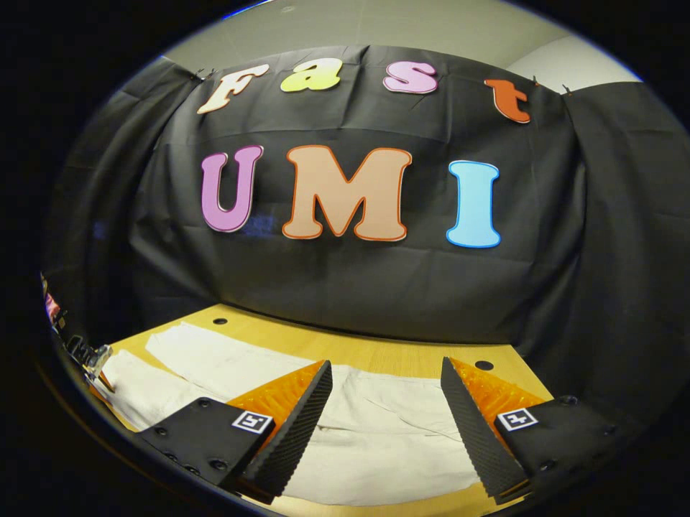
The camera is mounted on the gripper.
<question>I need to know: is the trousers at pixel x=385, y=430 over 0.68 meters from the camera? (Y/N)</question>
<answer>N</answer>
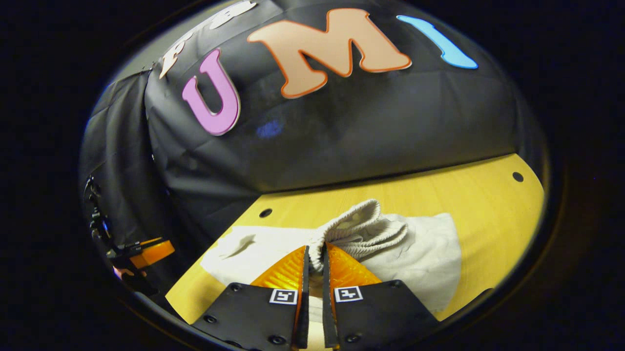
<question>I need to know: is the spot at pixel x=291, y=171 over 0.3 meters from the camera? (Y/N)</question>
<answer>Y</answer>
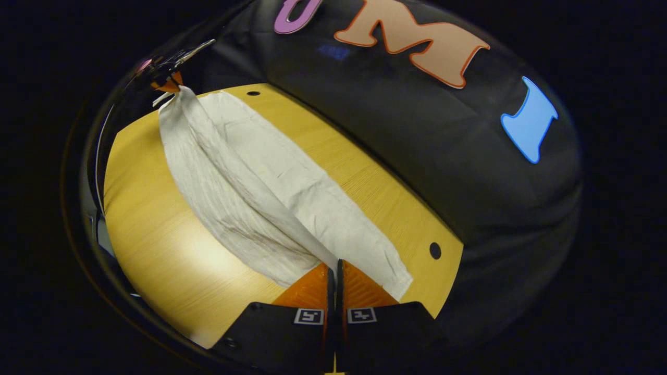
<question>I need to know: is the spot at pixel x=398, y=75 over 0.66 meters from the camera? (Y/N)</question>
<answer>N</answer>
